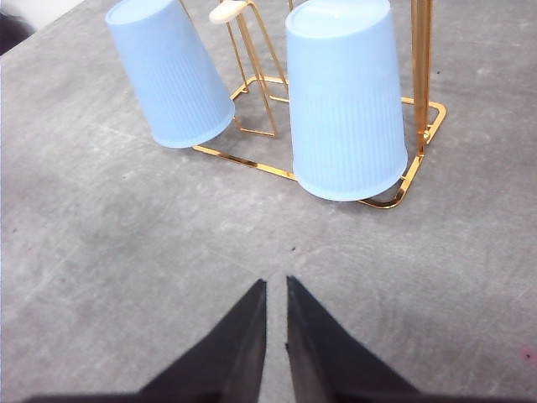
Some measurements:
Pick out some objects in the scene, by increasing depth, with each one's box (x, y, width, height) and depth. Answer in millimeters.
- light blue cup: [285, 0, 123, 201], 216 mm
- light blue cup: [106, 0, 129, 148], 312 mm
- gold wire rack: [193, 0, 253, 209], 345 mm

